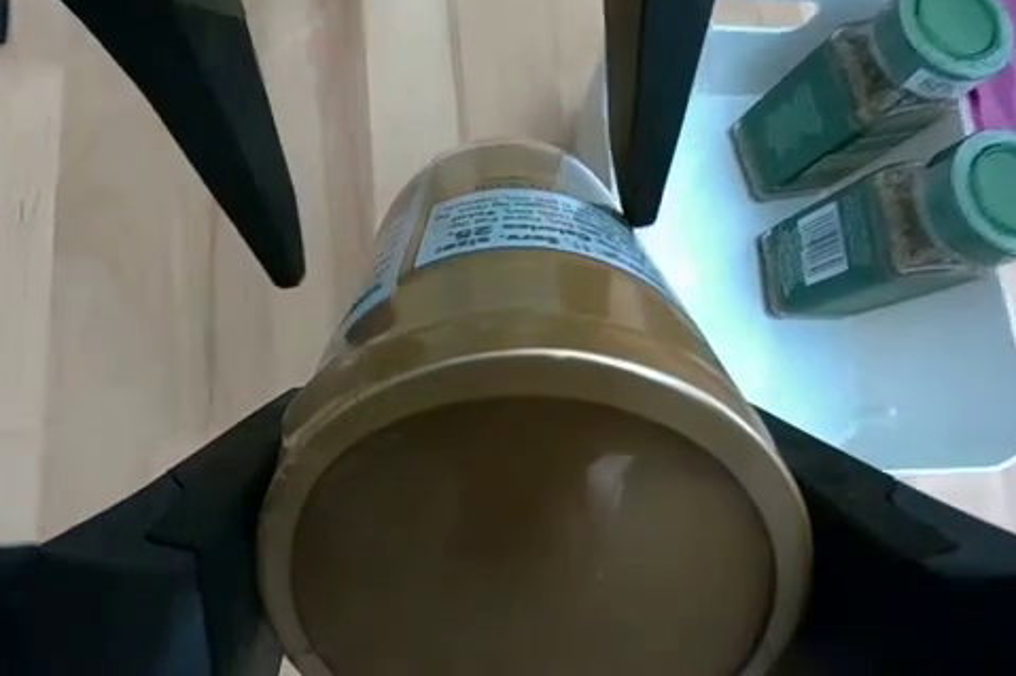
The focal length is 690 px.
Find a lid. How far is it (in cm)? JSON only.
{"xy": [1000, 210], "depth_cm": 22.0}
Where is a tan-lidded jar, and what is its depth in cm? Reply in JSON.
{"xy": [537, 520], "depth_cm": 7.1}
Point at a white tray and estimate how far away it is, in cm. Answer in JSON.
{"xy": [900, 380], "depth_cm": 29.1}
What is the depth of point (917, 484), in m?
0.312
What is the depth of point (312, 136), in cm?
32.1
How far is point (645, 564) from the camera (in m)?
0.073
